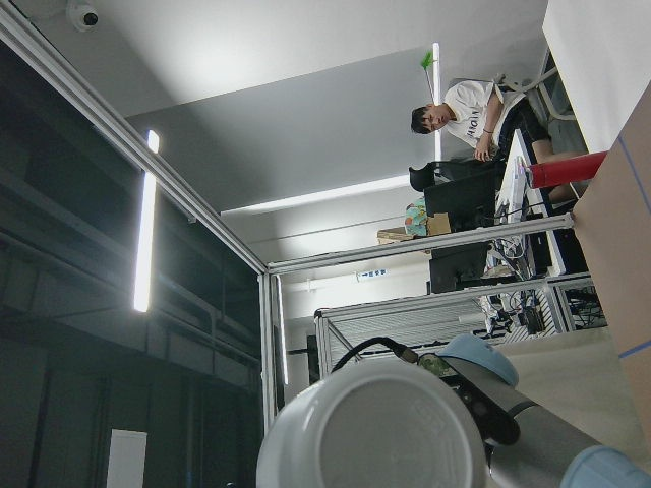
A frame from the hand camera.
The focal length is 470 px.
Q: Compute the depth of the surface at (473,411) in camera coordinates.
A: 37.0 cm
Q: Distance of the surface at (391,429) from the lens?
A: 29.3 cm
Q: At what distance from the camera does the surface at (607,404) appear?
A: 164.9 cm
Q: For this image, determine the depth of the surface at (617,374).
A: 167.5 cm
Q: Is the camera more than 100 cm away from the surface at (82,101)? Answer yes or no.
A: No
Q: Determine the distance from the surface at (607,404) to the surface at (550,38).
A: 126.4 cm
